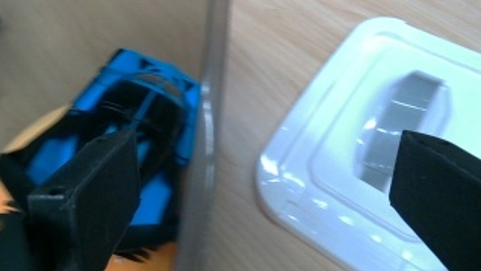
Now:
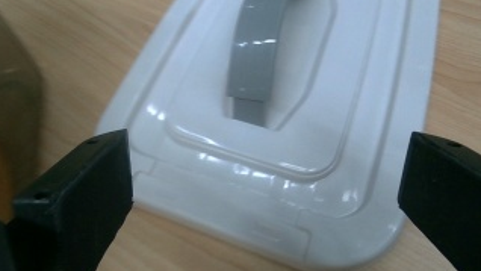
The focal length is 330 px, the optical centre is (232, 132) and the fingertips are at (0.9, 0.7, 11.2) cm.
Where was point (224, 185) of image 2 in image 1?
[350, 228]
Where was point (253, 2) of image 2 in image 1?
[398, 100]
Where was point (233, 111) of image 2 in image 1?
[362, 174]
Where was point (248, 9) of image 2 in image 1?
[394, 106]
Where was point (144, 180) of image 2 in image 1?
[292, 209]
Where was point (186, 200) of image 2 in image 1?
[321, 231]
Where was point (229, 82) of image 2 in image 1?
[365, 155]
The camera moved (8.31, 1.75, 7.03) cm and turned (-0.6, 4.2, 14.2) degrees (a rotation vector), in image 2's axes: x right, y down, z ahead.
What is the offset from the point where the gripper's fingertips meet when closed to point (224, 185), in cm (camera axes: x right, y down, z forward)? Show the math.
In image 1: (350, 228)
Lens distortion: small
With the camera's turn undone = (350, 228) rotated by (0.6, -4.2, -14.2) degrees = (342, 194)
Parallax in x = 342 − 224 = 118 px
Pixels from centre = 342 − 232 = 110 px
Depth = (focal length × move right − pixels from centre × move ahead) ÷ parallax = (330 × 8.31 − 110 × 7.03) ÷ 118 = (2742.3 − 773.3) ÷ 118 = 1969 ÷ 118 = 16.7 cm
Right of the camera = (x − centre x) × depth ÷ focal length = (224 − 232) × 16.7 ÷ 330 = -0.4 cm
Down from the camera = (y − centre y) × depth ÷ focal length = (185 − 132) × 16.7 ÷ 330 = 2.7 cm
From the fingertips = (right, down, depth) − fingertips = (-0.4, 2.7, 16.7) − (0.9, 0.7, 11.2) = (-1.3, 2.0, 5.5) cm
Is that point where the fingertips would close? no
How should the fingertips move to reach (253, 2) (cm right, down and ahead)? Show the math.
In image 1: (398, 100)
Lens distortion: small
With the camera's turn undone = (398, 100) rotated by (0.6, -4.2, -14.2) degrees = (356, 62)
Parallax in x = 356 − 253 = 103 px
Pixels from centre = 356 − 232 = 124 px
Depth = (focal length × move right − pixels from centre × move ahead) ÷ parallax = (330 × 8.31 − 124 × 7.03) ÷ 103 = (2742.3 − 871.72) ÷ 103 = 1870.58 ÷ 103 = 18.2 cm
Right of the camera = (x − centre x) × depth ÷ focal length = (253 − 232) × 18.2 ÷ 330 = 1.2 cm
Down from the camera = (y − centre y) × depth ÷ focal length = (2 − 132) × 18.2 ÷ 330 = -7.2 cm
From the fingertips = (right, down, depth) − fingertips = (1.2, -7.2, 18.2) − (0.9, 0.7, 11.2) = (0.3, -7.9, 7.0) cm
Is that point where the fingertips would close? no
